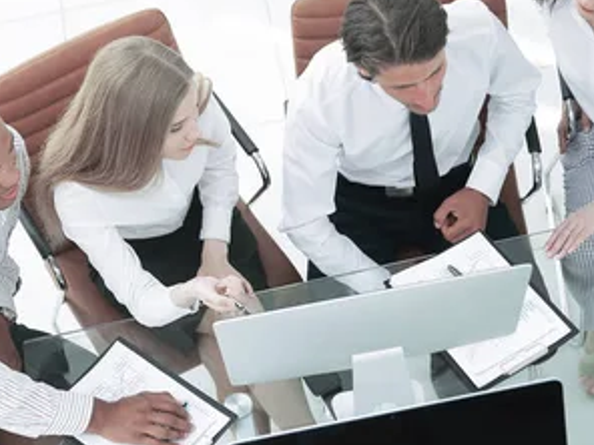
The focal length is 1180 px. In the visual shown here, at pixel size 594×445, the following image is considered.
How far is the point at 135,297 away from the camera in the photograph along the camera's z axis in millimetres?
2450

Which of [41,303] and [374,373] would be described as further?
[41,303]

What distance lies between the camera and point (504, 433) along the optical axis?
5.77 ft

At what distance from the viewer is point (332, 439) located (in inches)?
66.9

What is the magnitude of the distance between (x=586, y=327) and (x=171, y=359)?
80cm

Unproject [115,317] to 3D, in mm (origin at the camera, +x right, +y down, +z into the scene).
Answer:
(-403, 211, 2600)

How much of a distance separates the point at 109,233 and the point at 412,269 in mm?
646

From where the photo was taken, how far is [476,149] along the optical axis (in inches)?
112

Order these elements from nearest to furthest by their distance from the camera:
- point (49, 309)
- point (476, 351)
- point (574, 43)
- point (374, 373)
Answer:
1. point (374, 373)
2. point (476, 351)
3. point (574, 43)
4. point (49, 309)

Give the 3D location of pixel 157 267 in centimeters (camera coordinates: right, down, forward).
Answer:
(-32, 10, 272)

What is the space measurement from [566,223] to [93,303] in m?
1.04

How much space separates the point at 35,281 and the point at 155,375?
4.45 ft

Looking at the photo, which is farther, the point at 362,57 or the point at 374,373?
the point at 362,57

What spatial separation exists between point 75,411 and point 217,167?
0.76 meters

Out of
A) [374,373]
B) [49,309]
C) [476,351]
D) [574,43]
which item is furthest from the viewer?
[49,309]

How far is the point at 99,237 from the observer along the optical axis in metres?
2.51

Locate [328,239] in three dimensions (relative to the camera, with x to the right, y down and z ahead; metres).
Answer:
(0.07, 0.04, 2.67)

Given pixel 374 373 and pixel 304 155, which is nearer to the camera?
pixel 374 373

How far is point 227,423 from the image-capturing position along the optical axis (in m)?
2.20

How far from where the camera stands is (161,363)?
7.55 feet

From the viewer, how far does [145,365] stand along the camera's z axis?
2.30m

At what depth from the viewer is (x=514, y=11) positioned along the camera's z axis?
394cm

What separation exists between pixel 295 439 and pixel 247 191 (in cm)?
202
